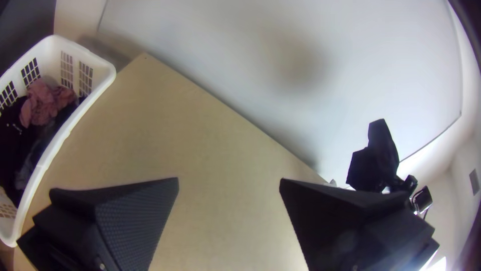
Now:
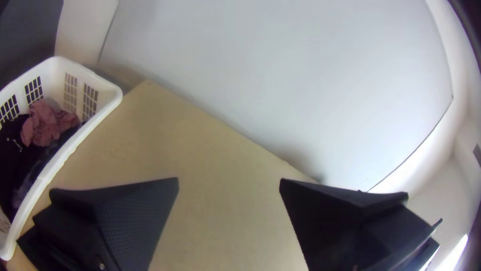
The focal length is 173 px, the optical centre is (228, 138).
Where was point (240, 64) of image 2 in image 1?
[242, 40]
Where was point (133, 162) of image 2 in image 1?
[124, 143]
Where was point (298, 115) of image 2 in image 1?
[298, 97]
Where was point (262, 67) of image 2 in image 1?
[265, 45]
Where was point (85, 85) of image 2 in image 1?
[80, 63]
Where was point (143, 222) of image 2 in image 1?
on the gripper
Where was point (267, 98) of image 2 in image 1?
[267, 76]
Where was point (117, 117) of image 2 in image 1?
[110, 96]
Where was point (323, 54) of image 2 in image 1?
[331, 40]
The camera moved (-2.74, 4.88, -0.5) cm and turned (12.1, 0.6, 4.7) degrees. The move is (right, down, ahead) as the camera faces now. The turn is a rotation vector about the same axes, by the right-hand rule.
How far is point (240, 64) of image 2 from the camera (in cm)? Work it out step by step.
In image 1: (242, 40)
Lens distortion: too large to triangulate
Estimated depth ~ 59.7 cm
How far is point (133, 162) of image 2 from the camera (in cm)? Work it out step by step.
In image 1: (124, 143)
Lens distortion: too large to triangulate
Estimated depth ~ 32.8 cm
